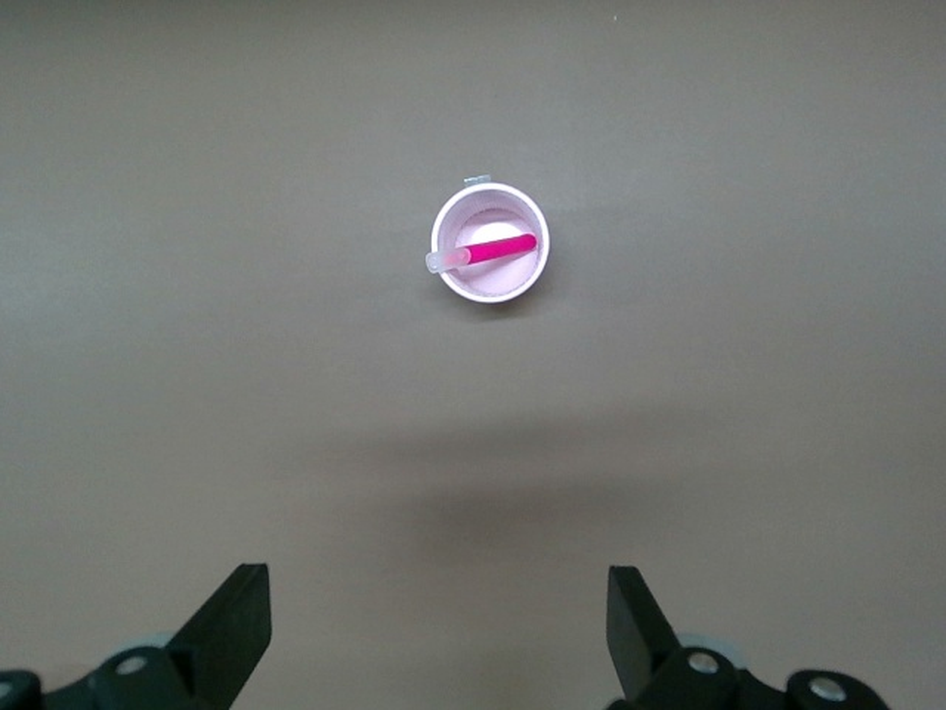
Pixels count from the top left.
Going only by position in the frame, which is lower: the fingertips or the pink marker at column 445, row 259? the fingertips
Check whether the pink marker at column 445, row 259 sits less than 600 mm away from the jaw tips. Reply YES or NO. YES
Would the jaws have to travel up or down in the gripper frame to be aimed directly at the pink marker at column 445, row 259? up
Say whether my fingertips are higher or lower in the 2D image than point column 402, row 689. higher
